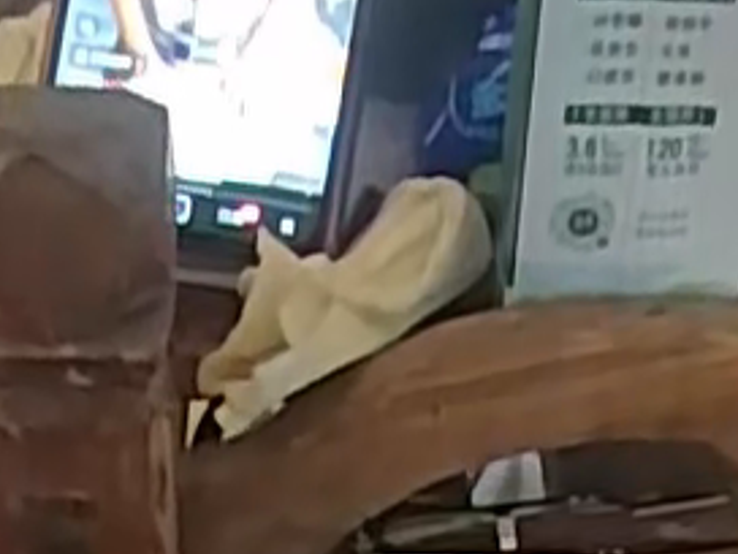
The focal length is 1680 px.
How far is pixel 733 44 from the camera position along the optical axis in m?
0.354

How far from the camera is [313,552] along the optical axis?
0.388 m

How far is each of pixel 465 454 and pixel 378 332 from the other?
1.34 inches

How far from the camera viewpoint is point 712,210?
0.373 meters

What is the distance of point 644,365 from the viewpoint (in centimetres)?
37.0

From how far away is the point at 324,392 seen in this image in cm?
37.3

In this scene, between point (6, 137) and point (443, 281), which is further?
point (443, 281)

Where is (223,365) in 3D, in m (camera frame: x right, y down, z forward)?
(-0.032, 0.020, 0.374)

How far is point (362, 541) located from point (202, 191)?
93 millimetres

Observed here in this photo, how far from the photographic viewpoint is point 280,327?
363 millimetres

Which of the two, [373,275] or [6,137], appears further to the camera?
[373,275]

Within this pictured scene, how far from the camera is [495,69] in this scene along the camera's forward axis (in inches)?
16.78

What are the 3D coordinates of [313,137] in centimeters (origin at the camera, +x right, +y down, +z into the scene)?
(-1.3, -3.4, 41.4)

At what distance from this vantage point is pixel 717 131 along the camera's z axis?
363mm

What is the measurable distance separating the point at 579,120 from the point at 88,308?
112 millimetres

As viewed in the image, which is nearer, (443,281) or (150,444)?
(150,444)

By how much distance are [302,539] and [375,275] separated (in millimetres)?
63

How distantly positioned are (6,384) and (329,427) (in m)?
0.072

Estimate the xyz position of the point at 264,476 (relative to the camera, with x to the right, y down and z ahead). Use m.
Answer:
(-0.024, 0.045, 0.379)

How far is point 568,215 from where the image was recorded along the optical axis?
371 mm

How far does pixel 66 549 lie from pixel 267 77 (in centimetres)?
12.6
